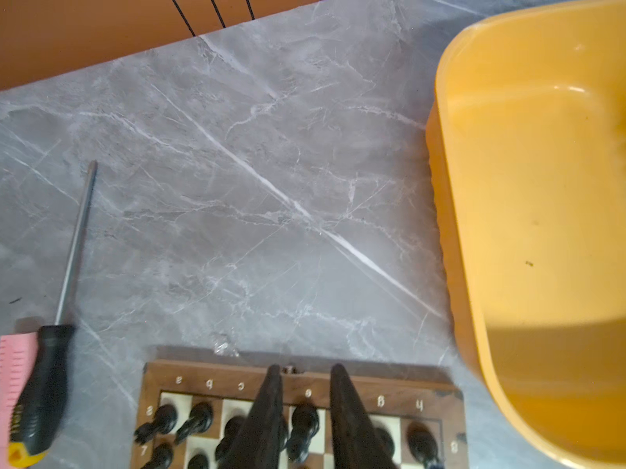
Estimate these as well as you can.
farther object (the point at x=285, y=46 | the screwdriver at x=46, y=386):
The point at x=285, y=46.
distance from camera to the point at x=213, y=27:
29.7 cm.
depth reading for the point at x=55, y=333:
22.0 cm.
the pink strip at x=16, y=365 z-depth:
22.3 cm.
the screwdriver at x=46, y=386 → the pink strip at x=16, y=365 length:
4.2 cm.
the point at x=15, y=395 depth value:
21.9 cm.
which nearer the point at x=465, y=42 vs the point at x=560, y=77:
The point at x=465, y=42.
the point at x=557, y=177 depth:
21.3 cm.
